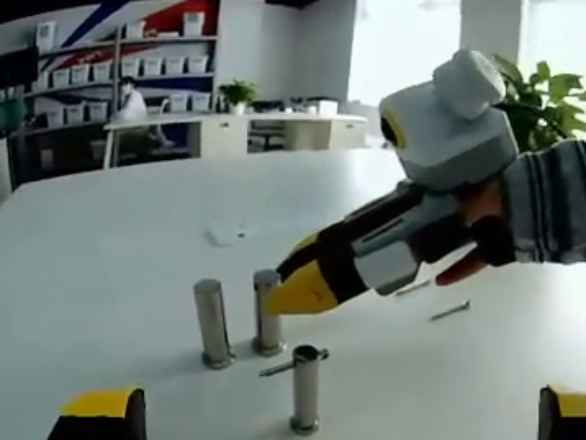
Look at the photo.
Check whether the distance from the camera to the point at 324,197 is below 1 m. Answer in JSON.
Answer:
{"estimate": true}
How much distance separates the camera from the point at 198,38 in meters? Answer in JSON.
Answer:
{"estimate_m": 4.51}
Which object has the greater depth, the point at 97,23 or the point at 189,426? Answer in JSON.
Answer:
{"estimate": "point at 97,23"}
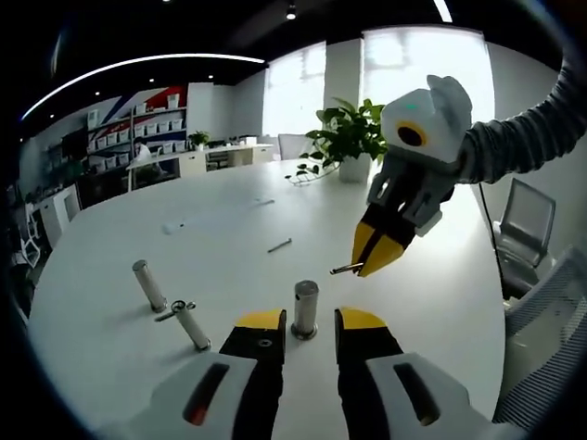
Check whether the distance from the camera to the point at 291,180 is below 0.4 m. Answer in JSON.
Answer:
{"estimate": false}
How much distance separates the camera from the point at 467,288 in meters? Answer in JSON.
Answer:
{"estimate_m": 0.20}
Which object has the greater depth, the point at 288,187 or the point at 211,77? Answer in JSON.
Answer:
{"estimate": "point at 211,77"}
